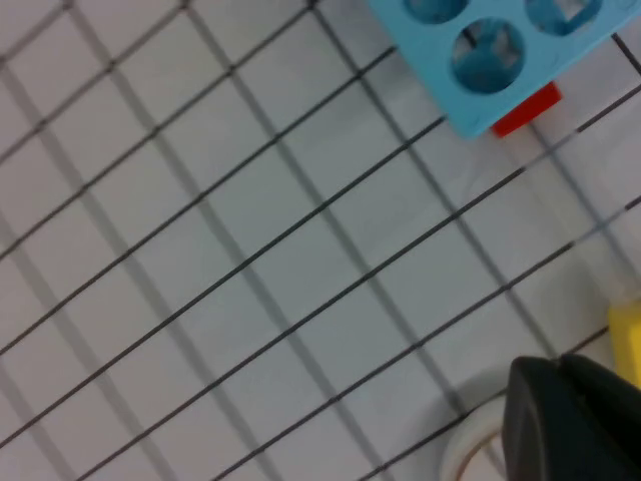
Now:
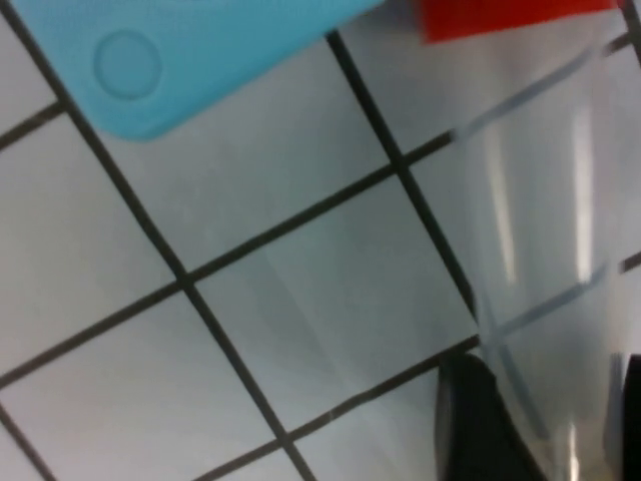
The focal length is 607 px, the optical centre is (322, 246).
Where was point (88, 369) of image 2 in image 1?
[397, 279]
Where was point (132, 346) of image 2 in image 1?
[416, 266]
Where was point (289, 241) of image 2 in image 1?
[485, 208]
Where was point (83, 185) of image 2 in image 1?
[390, 196]
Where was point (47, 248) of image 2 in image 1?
[376, 225]
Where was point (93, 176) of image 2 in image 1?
[395, 191]
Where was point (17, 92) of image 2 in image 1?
[361, 160]
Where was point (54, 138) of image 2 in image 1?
[377, 177]
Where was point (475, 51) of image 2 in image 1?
[562, 111]
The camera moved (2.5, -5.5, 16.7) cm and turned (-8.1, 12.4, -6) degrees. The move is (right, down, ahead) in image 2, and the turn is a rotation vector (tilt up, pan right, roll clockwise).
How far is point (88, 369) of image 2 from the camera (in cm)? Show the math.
Same point in image 1: (397, 279)
Lens distortion: small
Corrected for the turn = (397, 279) rotated by (8.1, -12.4, 6) degrees = (266, 194)
Disparity in x = 266 - 88 = 178 px
Pixels from centre = 266 - 322 = -56 px
Depth = (focal length × move right - pixels from centre × move ahead) / disparity = (607 × 2.5 - (-56) × 16.7) / 178 = (1517.5 - (-935.2)) / 178 = 2452.7 / 178 = 13.8 cm
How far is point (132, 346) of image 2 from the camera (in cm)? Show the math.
Same point in image 1: (416, 266)
Lens distortion: small
Corrected for the turn = (416, 266) rotated by (8.1, -12.4, 6) degrees = (286, 183)
Disparity in y = 183 - 346 = -163 px
Pixels from centre = 183 - 246 = -63 px
Depth = (focal length × move down - pixels from centre × move ahead) / disparity = (607 × (-5.5) - (-63) × 16.7) / (-163) = (-3338.5 - (-1052.1)) / (-163) = -2286.4 / (-163) = 14.0 cm
